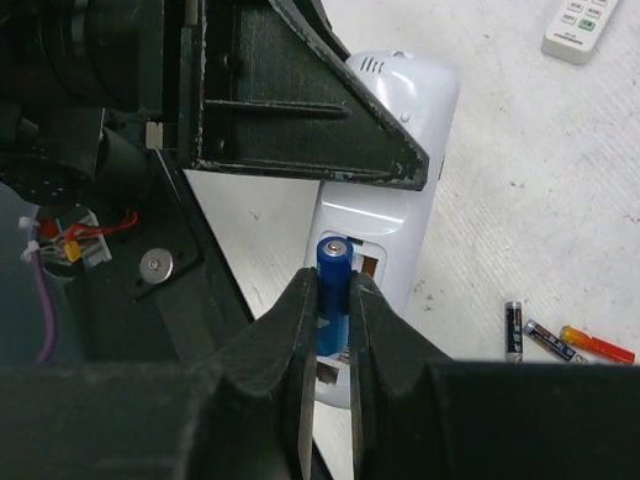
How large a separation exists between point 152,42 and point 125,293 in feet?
0.921

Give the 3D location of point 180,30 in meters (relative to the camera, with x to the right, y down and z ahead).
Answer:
(-0.050, -0.075, 0.174)

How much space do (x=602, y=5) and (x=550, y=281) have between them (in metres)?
0.204

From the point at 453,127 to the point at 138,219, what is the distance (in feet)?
0.871

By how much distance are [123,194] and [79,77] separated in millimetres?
196

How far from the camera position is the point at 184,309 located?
1.277ft

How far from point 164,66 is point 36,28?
0.239ft

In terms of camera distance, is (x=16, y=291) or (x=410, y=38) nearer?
(x=410, y=38)

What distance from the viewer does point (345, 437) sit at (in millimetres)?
334

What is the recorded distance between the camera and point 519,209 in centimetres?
33.6

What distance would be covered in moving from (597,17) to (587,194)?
129mm

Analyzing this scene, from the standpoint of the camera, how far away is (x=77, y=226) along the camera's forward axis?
395 millimetres

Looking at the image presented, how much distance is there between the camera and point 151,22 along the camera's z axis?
0.168 meters

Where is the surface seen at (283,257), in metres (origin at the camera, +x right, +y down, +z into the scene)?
(-0.028, 0.013, 0.377)

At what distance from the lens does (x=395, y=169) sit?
0.164 metres

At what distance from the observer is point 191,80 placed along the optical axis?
0.166 metres

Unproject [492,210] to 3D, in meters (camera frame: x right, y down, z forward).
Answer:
(0.123, -0.021, 0.341)

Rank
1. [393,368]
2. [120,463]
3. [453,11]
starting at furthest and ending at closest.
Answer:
1. [453,11]
2. [393,368]
3. [120,463]

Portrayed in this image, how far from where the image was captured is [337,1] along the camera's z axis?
1.369ft

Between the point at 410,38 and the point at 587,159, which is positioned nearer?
the point at 587,159

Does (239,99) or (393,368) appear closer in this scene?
(393,368)

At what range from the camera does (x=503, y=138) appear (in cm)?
35.0

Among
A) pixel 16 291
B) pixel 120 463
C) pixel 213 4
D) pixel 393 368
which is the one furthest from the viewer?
pixel 16 291
